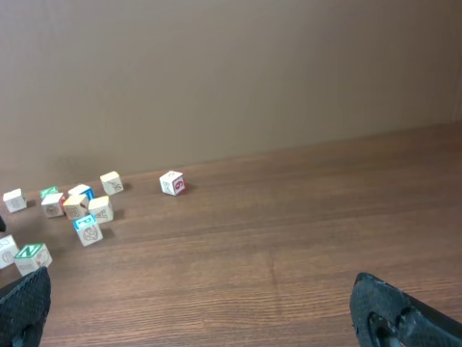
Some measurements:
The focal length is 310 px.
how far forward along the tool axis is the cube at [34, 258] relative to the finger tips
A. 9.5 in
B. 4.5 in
A.

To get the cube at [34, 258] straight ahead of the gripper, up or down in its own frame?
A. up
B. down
B.

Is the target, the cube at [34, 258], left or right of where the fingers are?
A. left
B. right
A.

